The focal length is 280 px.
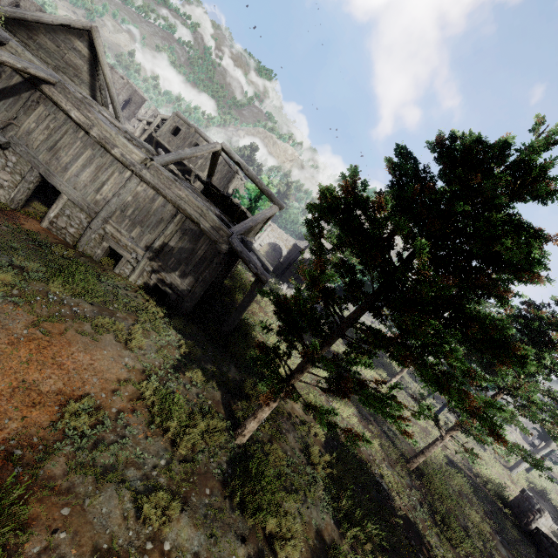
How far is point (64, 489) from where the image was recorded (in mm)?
4648

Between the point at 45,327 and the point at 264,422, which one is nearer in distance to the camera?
the point at 45,327

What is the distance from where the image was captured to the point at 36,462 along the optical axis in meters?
4.73

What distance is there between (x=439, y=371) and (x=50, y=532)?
674cm

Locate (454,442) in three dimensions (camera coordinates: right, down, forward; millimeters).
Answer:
(8319, 7741, 13211)

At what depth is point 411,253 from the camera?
7.52m

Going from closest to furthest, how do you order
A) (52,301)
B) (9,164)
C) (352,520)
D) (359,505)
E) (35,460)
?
(35,460) < (52,301) < (352,520) < (359,505) < (9,164)

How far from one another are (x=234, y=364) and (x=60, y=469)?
6420 mm

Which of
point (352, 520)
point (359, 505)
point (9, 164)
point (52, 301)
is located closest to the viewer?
point (52, 301)

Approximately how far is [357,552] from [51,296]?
10.5 meters

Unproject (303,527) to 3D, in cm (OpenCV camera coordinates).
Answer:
(62, 619, 696)

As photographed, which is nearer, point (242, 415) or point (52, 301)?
point (52, 301)

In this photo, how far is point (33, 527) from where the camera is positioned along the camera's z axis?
13.3 ft

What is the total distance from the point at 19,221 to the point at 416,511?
743 inches

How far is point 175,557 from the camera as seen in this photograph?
476cm

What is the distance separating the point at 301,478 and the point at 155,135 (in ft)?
92.7

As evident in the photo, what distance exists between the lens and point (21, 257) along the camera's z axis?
812cm

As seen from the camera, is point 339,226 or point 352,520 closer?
point 339,226

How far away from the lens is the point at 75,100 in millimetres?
11141

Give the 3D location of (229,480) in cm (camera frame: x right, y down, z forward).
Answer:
(-118, 484, 669)

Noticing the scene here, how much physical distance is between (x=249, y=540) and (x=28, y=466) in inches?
175

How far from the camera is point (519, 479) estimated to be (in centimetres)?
2084

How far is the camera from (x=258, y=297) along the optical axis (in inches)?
827
